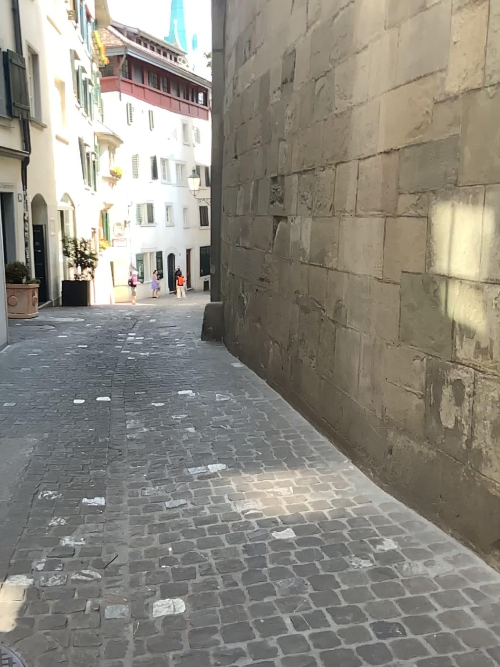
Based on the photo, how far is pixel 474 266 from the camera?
2861mm

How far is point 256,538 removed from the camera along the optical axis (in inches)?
123

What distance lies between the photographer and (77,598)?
268 centimetres

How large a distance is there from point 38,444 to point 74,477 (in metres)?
0.66

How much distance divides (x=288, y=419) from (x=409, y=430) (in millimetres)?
1587

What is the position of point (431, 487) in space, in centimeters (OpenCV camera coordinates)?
(76, 65, 323)

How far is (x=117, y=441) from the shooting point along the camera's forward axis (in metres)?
4.58

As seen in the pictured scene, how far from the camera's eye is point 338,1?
4269 millimetres

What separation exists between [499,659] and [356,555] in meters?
0.75

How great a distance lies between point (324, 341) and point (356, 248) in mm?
772

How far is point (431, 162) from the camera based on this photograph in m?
3.15

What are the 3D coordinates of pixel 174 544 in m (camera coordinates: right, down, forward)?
(-0.31, 0.86, 3.10)

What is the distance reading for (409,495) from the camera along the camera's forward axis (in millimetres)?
3402

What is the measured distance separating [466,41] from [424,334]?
3.83ft

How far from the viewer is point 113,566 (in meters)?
2.93

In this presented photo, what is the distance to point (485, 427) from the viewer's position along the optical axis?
2.85m

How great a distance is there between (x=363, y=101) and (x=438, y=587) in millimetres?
2366

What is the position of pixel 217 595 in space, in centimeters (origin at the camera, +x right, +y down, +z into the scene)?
(-12, 92, 269)
